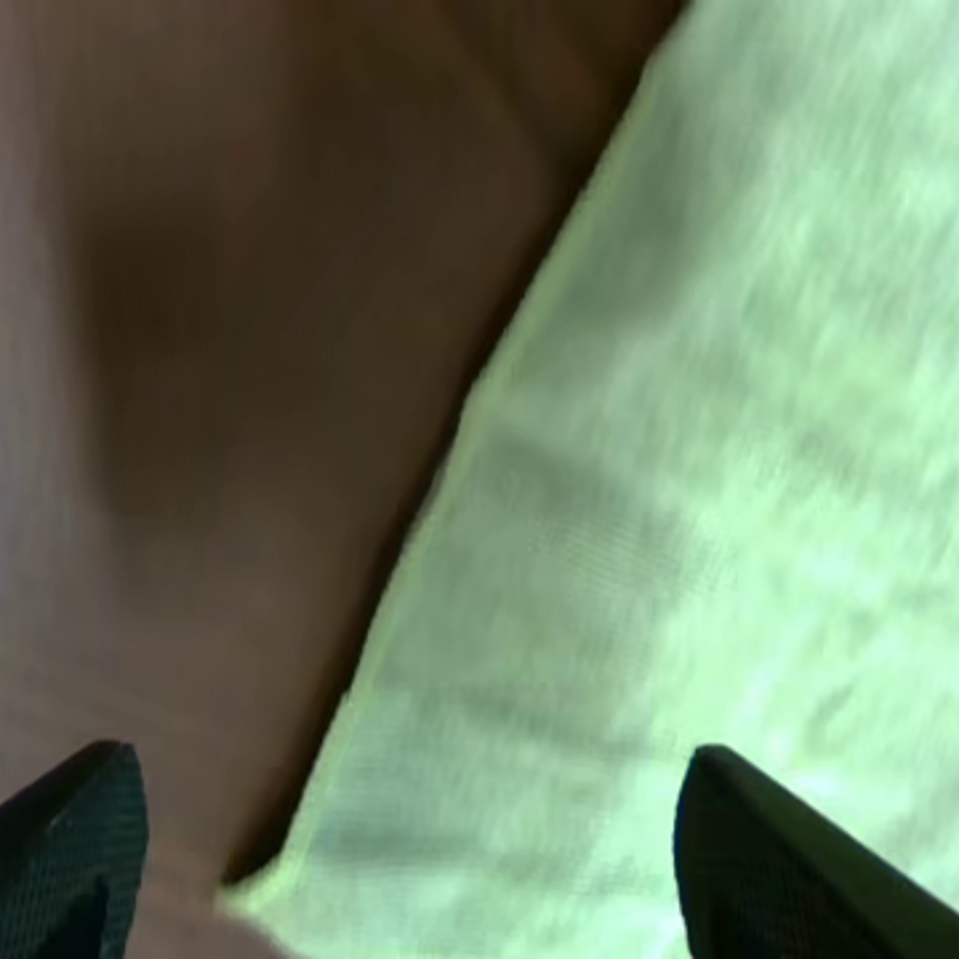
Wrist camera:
find the forward offset of the cloth at (856, 435) from the fingertips along the approach axis
=> 0.141 m or so.
Left or right: where is the cloth at (856, 435) relative to the jaws?
=> Confirmed: right.
